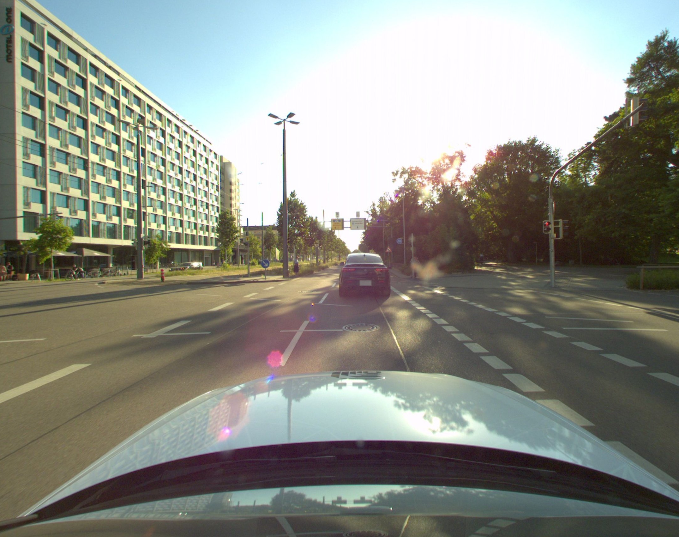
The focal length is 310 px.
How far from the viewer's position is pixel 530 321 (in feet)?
21.9

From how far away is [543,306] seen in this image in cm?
865

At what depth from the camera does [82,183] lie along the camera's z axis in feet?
143

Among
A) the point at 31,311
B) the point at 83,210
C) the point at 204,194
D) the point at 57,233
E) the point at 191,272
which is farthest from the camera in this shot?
the point at 204,194

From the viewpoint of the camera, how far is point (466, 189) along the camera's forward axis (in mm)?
41225

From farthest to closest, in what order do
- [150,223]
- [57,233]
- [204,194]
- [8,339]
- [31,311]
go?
[204,194]
[150,223]
[57,233]
[31,311]
[8,339]

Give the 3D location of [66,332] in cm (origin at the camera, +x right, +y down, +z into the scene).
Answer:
(-552, 128, 654)

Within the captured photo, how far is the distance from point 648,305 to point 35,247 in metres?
45.9

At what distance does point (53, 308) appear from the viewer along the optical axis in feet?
32.7

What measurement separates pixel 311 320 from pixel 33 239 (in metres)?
46.2

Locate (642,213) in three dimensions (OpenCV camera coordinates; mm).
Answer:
(18445, -3279, 17654)

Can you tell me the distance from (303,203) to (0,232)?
34642 millimetres

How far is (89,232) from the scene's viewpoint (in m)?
44.6

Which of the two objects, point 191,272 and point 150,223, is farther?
point 150,223

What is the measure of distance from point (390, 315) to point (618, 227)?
64.4 feet

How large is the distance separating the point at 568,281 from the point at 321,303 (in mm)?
14467

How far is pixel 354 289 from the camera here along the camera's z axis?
11.2 m

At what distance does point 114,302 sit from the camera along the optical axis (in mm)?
11002

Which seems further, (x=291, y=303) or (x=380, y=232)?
(x=380, y=232)

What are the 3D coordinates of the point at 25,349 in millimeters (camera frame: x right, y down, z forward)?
(-5230, 1322, 5421)

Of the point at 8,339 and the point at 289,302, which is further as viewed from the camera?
the point at 289,302

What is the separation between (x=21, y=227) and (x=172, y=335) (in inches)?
1747

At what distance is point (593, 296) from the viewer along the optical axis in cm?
1032
